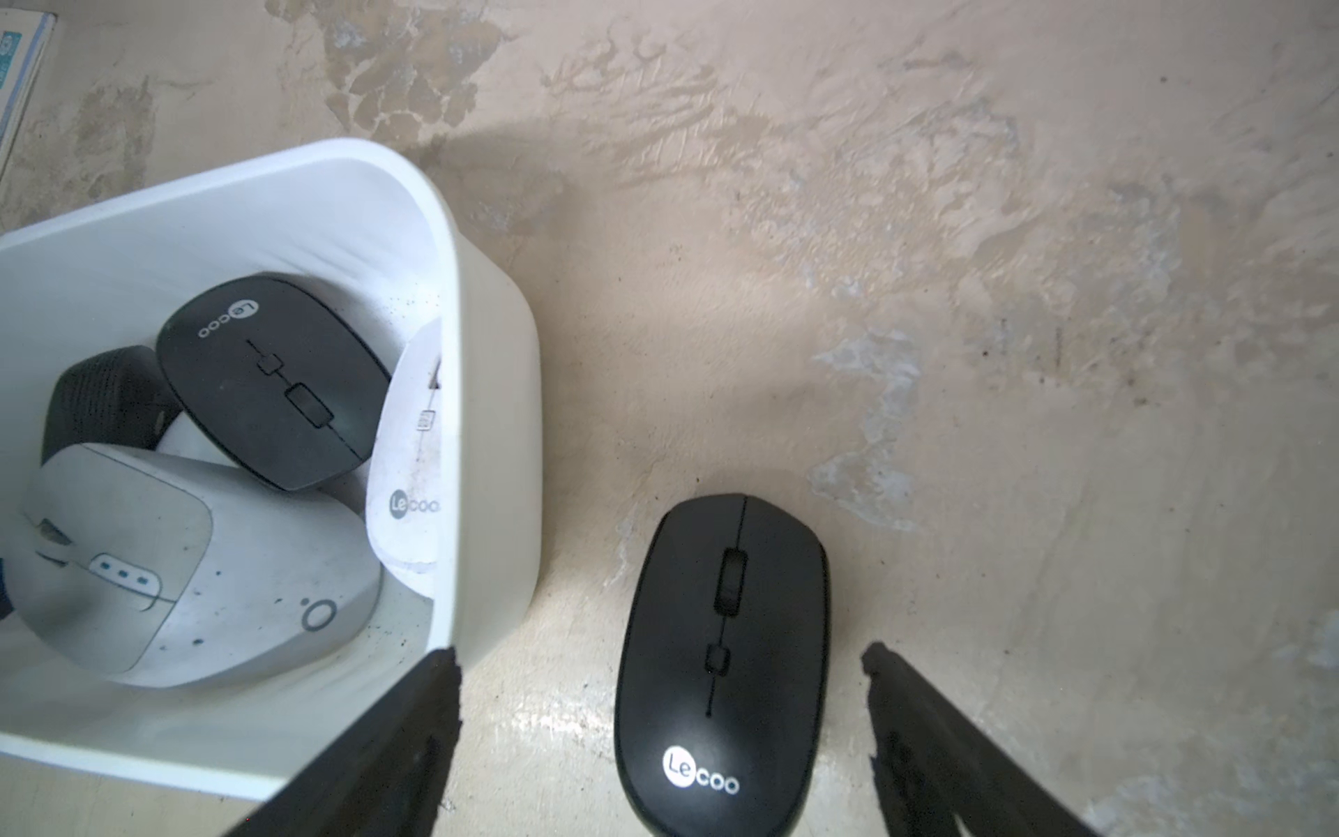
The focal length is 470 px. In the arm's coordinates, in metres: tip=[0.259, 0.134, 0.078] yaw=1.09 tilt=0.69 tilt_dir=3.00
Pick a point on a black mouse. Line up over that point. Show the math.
Black mouse: pixel (724, 651)
Spot straight below the gripper: (702, 632)
Gap right in the image ≈ 0.007 m
Gap up in the image ≈ -0.004 m
Image right, in the arm's axes = (cos(yaw), sin(yaw)) = (cos(1.09), sin(1.09)) = (0.462, 0.887)
Image up, in the arm's axes = (-sin(yaw), cos(yaw)) = (-0.887, 0.462)
Move = gap right * image right + gap up * image up = 0.007 * (0.462, 0.887) + (-0.004) * (-0.887, 0.462) = (0.007, 0.004) m
Target = tip + move = (0.259, 0.134) + (0.007, 0.004) = (0.266, 0.138) m
Distance to move = sqrt(0.007^2 + 0.004^2) = 0.008 m
Lined up already (within 0.02 m)? 0.008 < 0.02, so yes
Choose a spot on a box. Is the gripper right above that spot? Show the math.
Box: pixel (492, 404)
Spot straight below the gripper: (702, 632)
Gap right in the image ≈ -0.055 m
Gap up in the image ≈ 0.058 m
Image right, in the arm's axes = (cos(yaw), sin(yaw)) = (cos(1.09), sin(1.09)) = (0.462, 0.887)
Image up, in the arm's axes = (-sin(yaw), cos(yaw)) = (-0.887, 0.462)
Move = gap right * image right + gap up * image up = -0.055 * (0.462, 0.887) + 0.058 * (-0.887, 0.462) = (-0.077, -0.022) m
Target = tip + move = (0.259, 0.134) + (-0.077, -0.022) = (0.182, 0.112) m
Distance to move = sqrt((-0.077)^2 + (-0.022)^2) = 0.080 m
Lined up (within 0.02 m)? 0.080 >= 0.02, so no
